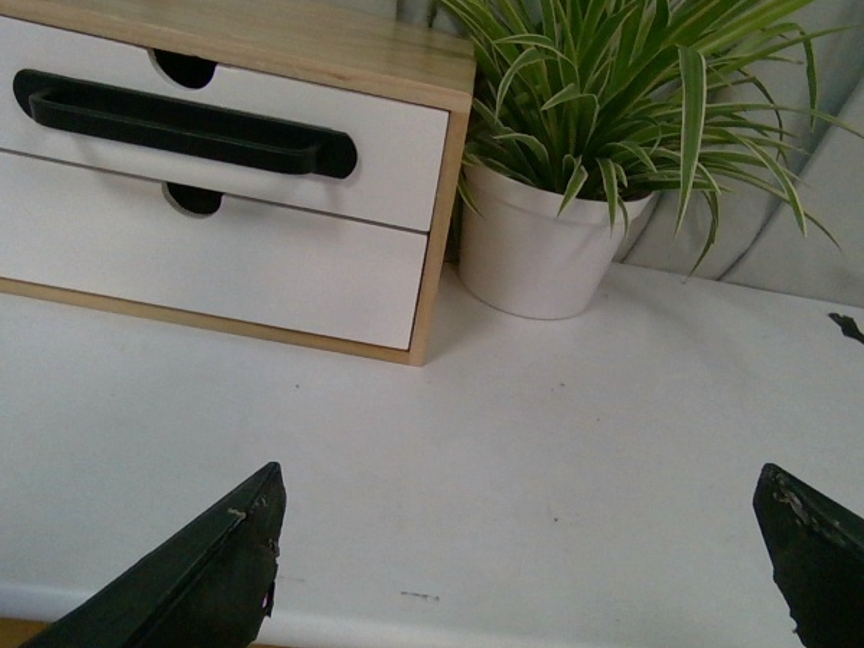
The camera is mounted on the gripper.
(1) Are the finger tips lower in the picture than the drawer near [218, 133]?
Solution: Yes.
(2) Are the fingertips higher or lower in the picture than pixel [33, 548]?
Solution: Higher.
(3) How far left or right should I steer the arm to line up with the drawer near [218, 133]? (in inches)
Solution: Left: 6.0 inches.
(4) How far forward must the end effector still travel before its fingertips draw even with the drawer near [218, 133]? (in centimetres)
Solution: About 27.7 centimetres.
